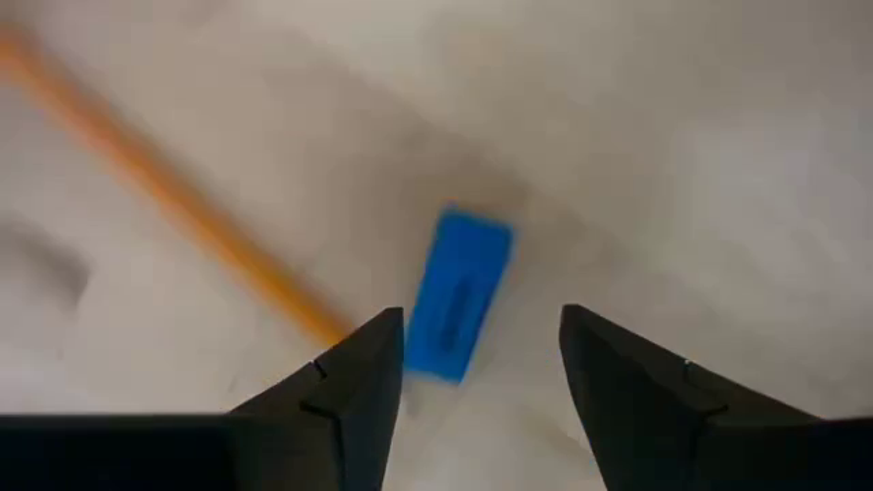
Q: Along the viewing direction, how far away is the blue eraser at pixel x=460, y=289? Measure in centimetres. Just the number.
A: 13.2
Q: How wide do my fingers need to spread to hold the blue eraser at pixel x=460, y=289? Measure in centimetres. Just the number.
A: 2.2
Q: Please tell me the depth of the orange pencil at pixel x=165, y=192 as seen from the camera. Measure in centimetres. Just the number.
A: 13.4
